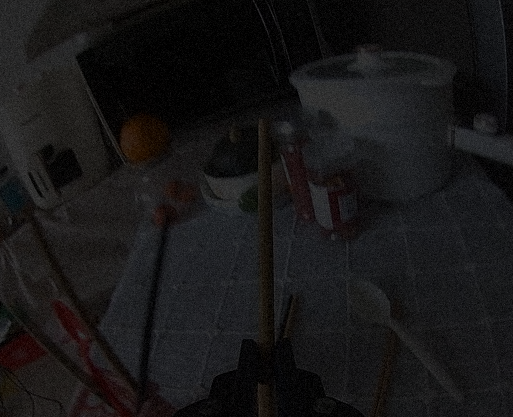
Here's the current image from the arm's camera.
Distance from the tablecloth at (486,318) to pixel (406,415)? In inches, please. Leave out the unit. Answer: 5.0
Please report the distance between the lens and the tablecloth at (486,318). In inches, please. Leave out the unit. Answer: 8.4
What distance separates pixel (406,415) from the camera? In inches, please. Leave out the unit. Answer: 6.9
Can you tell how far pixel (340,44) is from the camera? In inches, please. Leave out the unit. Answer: 29.9
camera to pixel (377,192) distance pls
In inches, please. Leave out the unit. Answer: 14.8
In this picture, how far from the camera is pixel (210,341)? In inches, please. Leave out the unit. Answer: 11.6
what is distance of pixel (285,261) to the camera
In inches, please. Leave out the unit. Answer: 14.2
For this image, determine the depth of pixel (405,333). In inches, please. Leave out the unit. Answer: 8.9
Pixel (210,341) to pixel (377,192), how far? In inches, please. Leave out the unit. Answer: 10.8
